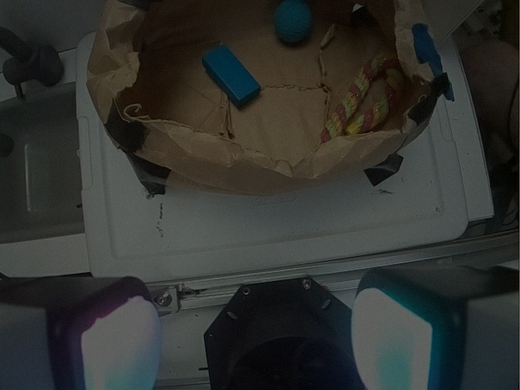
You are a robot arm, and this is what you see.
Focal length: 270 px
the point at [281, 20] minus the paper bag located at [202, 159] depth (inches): 4.0
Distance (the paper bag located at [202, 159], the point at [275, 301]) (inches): 6.5
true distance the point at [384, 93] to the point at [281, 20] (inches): 5.1
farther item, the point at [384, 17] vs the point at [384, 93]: point at [384, 93]
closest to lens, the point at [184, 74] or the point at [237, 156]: point at [237, 156]
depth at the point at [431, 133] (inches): 11.3
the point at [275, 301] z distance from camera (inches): 10.1
